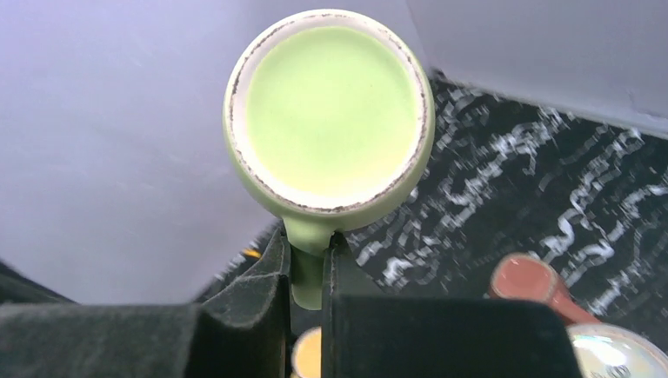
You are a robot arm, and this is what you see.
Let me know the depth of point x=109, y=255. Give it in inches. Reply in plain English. From where the picture was taken, point x=109, y=255 is about 22.8 inches away.
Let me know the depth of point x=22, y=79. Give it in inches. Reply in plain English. From where the picture was taken, point x=22, y=79 is about 17.4 inches away.
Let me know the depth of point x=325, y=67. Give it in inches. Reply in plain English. From where the picture was taken, point x=325, y=67 is about 4.2 inches away.
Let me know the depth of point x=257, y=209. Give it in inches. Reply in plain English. From where the picture was taken, point x=257, y=209 is about 27.4 inches away.
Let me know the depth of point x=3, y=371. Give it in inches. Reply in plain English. From where the picture was taken, point x=3, y=371 is about 1.2 inches away.
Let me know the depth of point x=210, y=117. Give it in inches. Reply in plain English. From where the picture was taken, point x=210, y=117 is about 22.9 inches away.
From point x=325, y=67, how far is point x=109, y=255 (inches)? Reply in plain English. Measured point to point, point x=325, y=67 and point x=109, y=255 are 23.7 inches apart.
